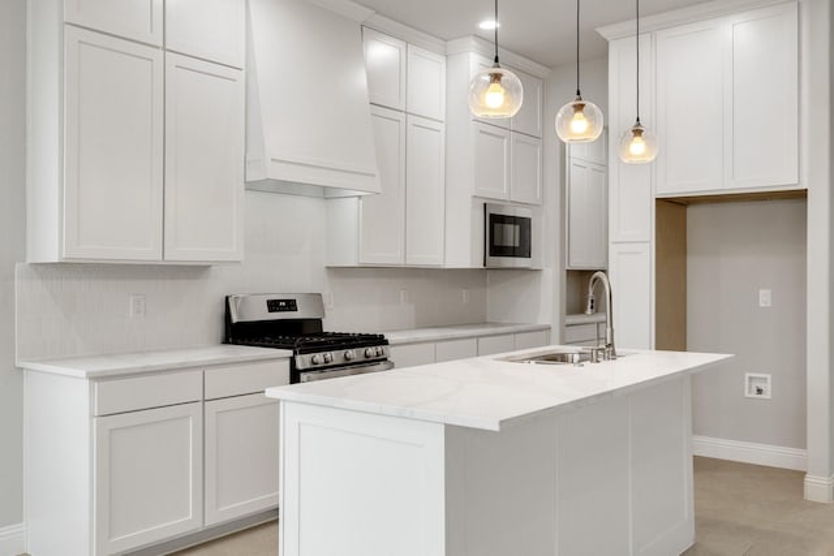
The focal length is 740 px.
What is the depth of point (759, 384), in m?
4.95
